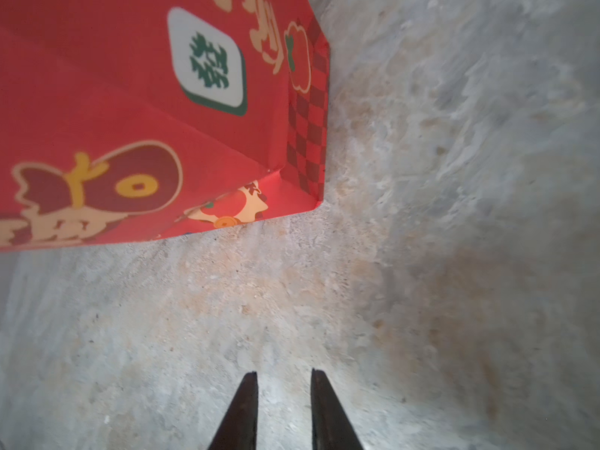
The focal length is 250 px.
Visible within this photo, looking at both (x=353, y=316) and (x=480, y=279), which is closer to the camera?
(x=480, y=279)

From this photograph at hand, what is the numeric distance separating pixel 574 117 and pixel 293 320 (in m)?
0.165

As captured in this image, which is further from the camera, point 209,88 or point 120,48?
point 209,88

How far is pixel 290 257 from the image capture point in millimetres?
172

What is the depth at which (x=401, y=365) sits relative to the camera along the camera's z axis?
12.9cm

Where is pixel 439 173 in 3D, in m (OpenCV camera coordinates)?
(0.074, -0.025, 0.142)

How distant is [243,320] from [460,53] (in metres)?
0.202

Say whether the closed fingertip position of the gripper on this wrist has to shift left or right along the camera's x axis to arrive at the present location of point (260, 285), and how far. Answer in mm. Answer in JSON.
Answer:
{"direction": "left", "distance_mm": 22}

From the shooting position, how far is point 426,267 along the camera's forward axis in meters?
0.134

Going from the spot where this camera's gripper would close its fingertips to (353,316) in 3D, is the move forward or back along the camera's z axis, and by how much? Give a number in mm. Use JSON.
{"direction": "forward", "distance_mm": 55}

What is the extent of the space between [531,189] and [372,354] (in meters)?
0.104

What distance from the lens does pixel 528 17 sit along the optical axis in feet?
0.460

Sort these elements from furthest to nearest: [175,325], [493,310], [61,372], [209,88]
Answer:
1. [61,372]
2. [175,325]
3. [493,310]
4. [209,88]

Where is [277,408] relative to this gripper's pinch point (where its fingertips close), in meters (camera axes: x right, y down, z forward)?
(-0.007, 0.052, 0.062)

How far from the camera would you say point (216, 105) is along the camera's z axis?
9.5 centimetres

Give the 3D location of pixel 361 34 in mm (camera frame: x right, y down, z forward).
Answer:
(41, -121, 185)

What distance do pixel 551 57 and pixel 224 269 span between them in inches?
8.54

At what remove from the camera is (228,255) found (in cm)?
19.9

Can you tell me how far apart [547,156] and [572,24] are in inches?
2.32

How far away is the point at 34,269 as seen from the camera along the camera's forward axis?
398 mm

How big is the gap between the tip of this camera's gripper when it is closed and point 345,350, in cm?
6.3

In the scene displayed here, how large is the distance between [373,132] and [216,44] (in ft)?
0.337

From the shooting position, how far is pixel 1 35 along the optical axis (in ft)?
0.164

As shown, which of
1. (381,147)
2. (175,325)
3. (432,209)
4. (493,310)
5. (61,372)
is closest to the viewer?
(493,310)

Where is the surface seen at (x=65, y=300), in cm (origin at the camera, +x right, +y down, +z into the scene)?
(-32.4, 9.7, 32.1)

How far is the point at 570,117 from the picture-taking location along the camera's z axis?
123mm

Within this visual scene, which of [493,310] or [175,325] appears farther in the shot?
[175,325]
